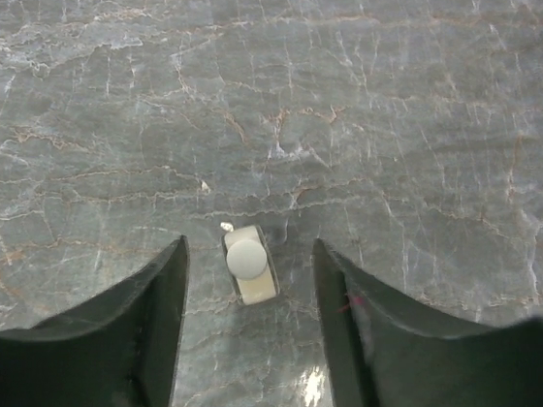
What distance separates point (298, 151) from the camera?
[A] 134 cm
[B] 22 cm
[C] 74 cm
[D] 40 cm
B
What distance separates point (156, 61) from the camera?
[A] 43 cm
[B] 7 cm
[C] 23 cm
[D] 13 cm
C
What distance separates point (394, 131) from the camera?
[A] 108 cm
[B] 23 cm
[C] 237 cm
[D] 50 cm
B
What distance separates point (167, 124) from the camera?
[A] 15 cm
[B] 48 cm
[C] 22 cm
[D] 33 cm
C
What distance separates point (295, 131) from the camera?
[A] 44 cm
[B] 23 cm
B
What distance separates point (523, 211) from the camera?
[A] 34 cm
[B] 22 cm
B
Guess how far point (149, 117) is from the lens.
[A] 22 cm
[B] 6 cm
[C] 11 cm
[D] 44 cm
A
